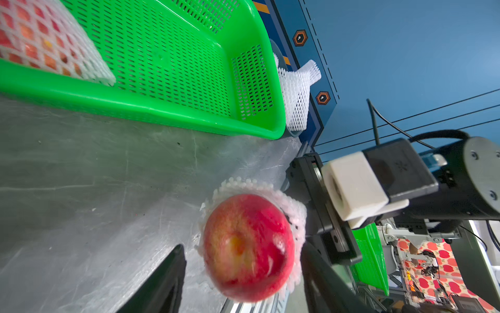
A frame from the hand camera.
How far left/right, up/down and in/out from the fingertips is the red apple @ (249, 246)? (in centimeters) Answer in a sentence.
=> You'd move 0.2 cm right, 0.4 cm up and 0.0 cm forward.
